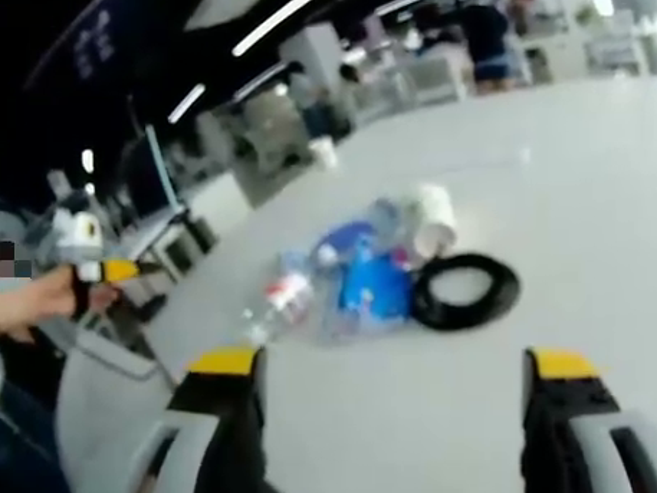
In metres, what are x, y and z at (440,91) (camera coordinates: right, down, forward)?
(0.952, -1.377, 2.311)

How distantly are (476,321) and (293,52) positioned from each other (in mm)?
5243

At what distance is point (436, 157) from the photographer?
2.029ft

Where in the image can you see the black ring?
[463,291]

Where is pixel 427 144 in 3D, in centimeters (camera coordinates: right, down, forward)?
(24.9, -26.1, 71.8)

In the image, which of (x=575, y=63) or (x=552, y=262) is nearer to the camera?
(x=552, y=262)

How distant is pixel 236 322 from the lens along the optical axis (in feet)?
1.531

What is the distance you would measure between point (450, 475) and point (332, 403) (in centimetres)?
13.4

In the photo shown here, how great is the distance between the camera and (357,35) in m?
3.050

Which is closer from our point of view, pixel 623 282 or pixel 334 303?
pixel 623 282

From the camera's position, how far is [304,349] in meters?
0.347

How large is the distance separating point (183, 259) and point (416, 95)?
8.076ft

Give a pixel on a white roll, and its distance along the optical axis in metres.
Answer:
(430, 219), 0.340 metres

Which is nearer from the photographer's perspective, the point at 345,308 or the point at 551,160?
the point at 345,308

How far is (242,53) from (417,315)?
5281mm

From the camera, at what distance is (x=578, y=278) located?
22.2 centimetres

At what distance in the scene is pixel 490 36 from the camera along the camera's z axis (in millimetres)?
1801

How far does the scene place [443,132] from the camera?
2.431ft

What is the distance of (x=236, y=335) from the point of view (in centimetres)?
43.7
